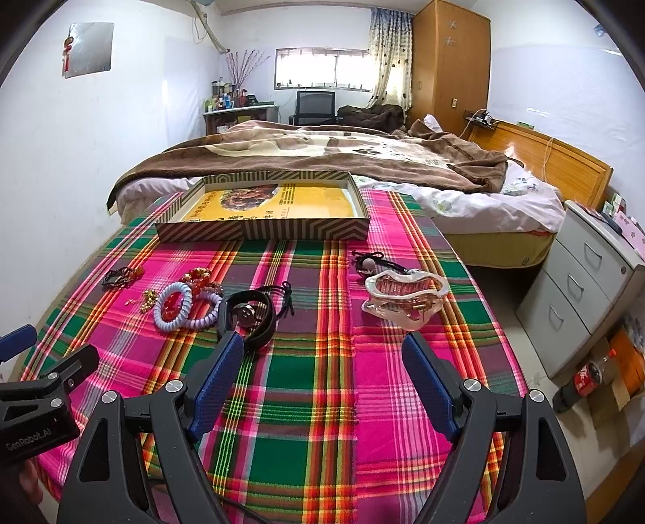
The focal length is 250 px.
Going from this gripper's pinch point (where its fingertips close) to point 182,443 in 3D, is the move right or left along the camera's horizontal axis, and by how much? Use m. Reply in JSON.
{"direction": "left", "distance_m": 0.039}

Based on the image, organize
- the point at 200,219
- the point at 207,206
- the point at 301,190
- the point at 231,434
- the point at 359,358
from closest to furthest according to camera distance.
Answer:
the point at 231,434, the point at 359,358, the point at 200,219, the point at 207,206, the point at 301,190

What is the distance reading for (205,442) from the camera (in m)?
0.133

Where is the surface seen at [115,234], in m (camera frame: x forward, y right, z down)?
(1.198, -1.336, -0.236)

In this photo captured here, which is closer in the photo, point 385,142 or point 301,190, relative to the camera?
point 301,190

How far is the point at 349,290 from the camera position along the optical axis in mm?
268

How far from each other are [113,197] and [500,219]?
1443mm

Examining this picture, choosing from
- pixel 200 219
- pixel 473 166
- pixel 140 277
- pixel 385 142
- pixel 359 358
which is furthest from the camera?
pixel 385 142

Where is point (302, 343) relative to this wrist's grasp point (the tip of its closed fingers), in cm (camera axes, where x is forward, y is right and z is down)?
(8.1, -1.7, 2.7)

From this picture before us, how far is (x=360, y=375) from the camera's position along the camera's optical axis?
0.186 m

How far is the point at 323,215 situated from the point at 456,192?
0.600 m

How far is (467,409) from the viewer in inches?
2.49

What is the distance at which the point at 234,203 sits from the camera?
1.432 ft

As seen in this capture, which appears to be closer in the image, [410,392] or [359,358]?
[410,392]

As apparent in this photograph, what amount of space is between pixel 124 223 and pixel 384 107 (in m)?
2.588

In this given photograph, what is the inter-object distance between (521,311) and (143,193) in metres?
1.591

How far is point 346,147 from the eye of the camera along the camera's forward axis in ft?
3.925

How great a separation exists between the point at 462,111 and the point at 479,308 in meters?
2.237

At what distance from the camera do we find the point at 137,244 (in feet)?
1.087

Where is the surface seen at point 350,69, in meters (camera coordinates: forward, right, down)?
(2.132, 0.342, -2.304)

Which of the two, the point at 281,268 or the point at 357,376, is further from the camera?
the point at 281,268

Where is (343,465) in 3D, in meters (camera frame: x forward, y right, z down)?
(0.128, 0.015, 0.130)

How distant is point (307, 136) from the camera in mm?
1228

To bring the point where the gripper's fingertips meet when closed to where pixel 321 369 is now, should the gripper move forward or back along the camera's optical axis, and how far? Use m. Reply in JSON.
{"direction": "forward", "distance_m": 0.062}

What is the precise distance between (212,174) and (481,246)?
0.951 metres

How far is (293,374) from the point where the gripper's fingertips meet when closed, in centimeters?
7.7

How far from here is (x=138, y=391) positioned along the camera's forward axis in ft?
0.499
